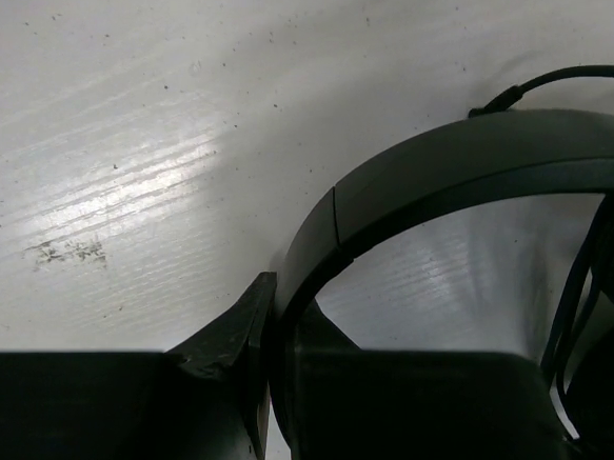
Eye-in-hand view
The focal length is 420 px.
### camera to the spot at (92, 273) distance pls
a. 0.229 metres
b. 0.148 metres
b

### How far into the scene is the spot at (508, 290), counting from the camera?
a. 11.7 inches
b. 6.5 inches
b

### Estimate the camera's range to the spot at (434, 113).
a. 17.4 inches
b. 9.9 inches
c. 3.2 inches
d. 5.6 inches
d

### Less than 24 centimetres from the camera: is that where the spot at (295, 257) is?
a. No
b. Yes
b

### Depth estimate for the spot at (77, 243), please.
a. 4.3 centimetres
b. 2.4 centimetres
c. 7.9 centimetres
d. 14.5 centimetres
d

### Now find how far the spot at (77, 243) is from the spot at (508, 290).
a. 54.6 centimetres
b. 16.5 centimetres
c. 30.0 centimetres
b

